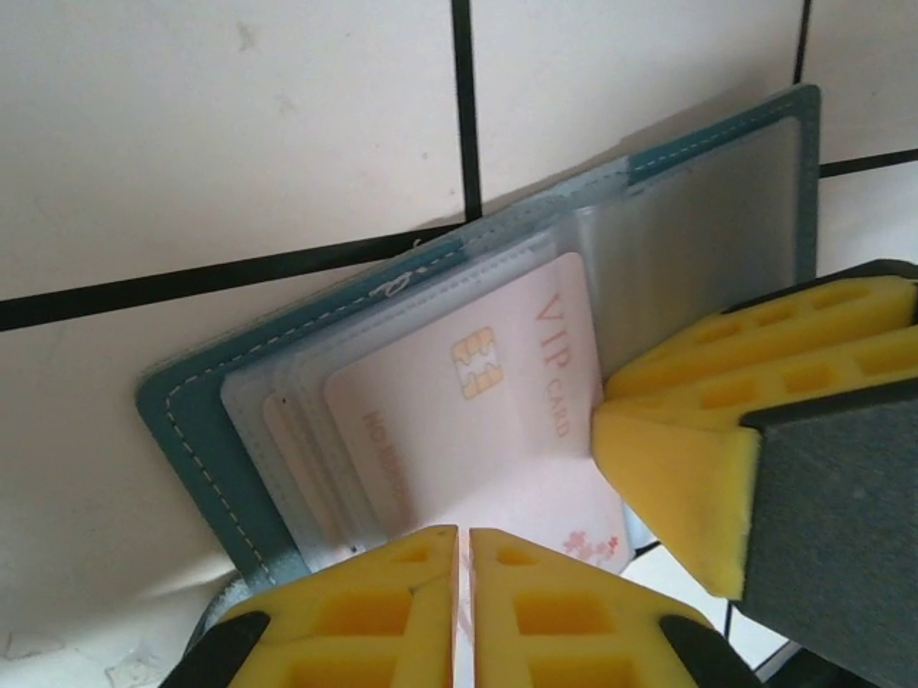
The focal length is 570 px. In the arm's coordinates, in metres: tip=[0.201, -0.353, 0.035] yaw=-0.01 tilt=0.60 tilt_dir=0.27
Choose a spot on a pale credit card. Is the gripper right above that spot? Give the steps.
Pale credit card: pixel (474, 430)
Going straight down, the gripper lands at: (414, 505)
Gap right in the picture ~ 0.014 m
Gap up in the picture ~ 0.012 m
Picture right, in the arm's axes = (cos(yaw), sin(yaw)) = (cos(-0.01), sin(-0.01)) = (1.000, -0.010)
Picture up, in the arm's axes = (-sin(yaw), cos(yaw)) = (0.010, 1.000)
Move = gap right * picture right + gap up * picture up = 0.014 * (1.000, -0.010) + 0.012 * (0.010, 1.000) = (0.014, 0.012) m
New position = tip + move = (0.201, -0.353) + (0.014, 0.012) = (0.215, -0.341) m
Distance to move = sqrt(0.014**2 + 0.012**2) = 0.018 m
Lined up (within 0.02 m)? 0.018 < 0.02, so yes
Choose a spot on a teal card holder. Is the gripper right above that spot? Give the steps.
Teal card holder: pixel (184, 419)
Going straight down, the gripper lands at: (414, 505)
Gap right in the picture ~ -0.036 m
Gap up in the picture ~ 0.025 m
Picture right, in the arm's axes = (cos(yaw), sin(yaw)) = (cos(-0.01), sin(-0.01)) = (1.000, -0.010)
Picture up, in the arm's axes = (-sin(yaw), cos(yaw)) = (0.010, 1.000)
Move = gap right * picture right + gap up * picture up = -0.036 * (1.000, -0.010) + 0.025 * (0.010, 1.000) = (-0.036, 0.025) m
New position = tip + move = (0.201, -0.353) + (-0.036, 0.025) = (0.165, -0.328) m
Distance to move = sqrt((-0.036)**2 + 0.025**2) = 0.044 m
Lined up (within 0.02 m)? 0.044 >= 0.02, so no
